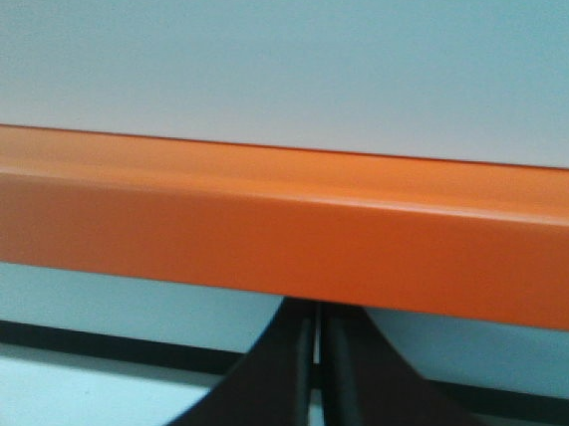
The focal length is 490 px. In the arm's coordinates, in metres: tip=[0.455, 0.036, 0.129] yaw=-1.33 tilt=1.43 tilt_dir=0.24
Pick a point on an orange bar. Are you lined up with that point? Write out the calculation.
Orange bar: pixel (319, 230)
Going straight down, the gripper lands at: (320, 316)
Error right in the image ≈ 0.000 m
Error up in the image ≈ -0.020 m (measured parallel to the ground, though from here the point appears above the landing spot)
Image right, in the arm's axes = (cos(yaw), sin(yaw)) = (cos(-1.33), sin(-1.33)) = (0.238, -0.971)
Image up, in the arm's axes = (-sin(yaw), cos(yaw)) = (0.971, 0.238)
Move = error right · image right + error up · image up = 0.000 · (0.238, -0.971) + (-0.020) · (0.971, 0.238) = (-0.019, -0.005) m
Target = tip + move = (0.455, 0.036) + (-0.019, -0.005) = (0.436, 0.031) m
Distance to move = √((-0.019)² + (-0.005)²) = 0.01965 m
Lined up (within 0.02 m)? 0.01965 < 0.02, so yes
